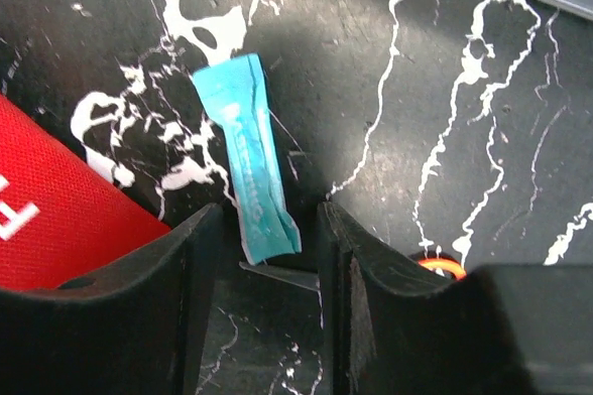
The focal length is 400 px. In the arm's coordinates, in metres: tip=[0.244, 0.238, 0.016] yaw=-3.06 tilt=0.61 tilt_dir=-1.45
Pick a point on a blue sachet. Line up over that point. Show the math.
Blue sachet: pixel (232, 93)
Going straight down, the gripper lands at: (268, 209)
Error right in the image ≈ -0.013 m
Error up in the image ≈ 0.043 m
Image right, in the arm's axes = (cos(yaw), sin(yaw)) = (cos(-3.06), sin(-3.06)) = (-0.997, -0.082)
Image up, in the arm's axes = (-sin(yaw), cos(yaw)) = (0.082, -0.997)
Move = error right × image right + error up × image up = -0.013 × (-0.997, -0.082) + 0.043 × (0.082, -0.997) = (0.016, -0.042) m
Target = tip + move = (0.244, 0.238) + (0.016, -0.042) = (0.260, 0.196) m
Distance to move = √(0.016² + (-0.042)²) = 0.045 m
Lined up before the move (within 0.02 m)? 0.045 ≥ 0.02, so no
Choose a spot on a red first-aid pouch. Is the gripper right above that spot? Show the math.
Red first-aid pouch: pixel (48, 222)
Going straight down, the gripper lands at: (268, 209)
Error right in the image ≈ -0.068 m
Error up in the image ≈ 0.006 m, ignoring height (the point only appears below the landing spot because of the viewpoint)
Image right, in the arm's axes = (cos(yaw), sin(yaw)) = (cos(-3.06), sin(-3.06)) = (-0.997, -0.082)
Image up, in the arm's axes = (-sin(yaw), cos(yaw)) = (0.082, -0.997)
Move = error right × image right + error up × image up = -0.068 × (-0.997, -0.082) + 0.006 × (0.082, -0.997) = (0.068, 0.000) m
Target = tip + move = (0.244, 0.238) + (0.068, 0.000) = (0.312, 0.238) m
Distance to move = √(0.068² + 0.000²) = 0.068 m
Lined up (within 0.02 m)? 0.068 ≥ 0.02, so no
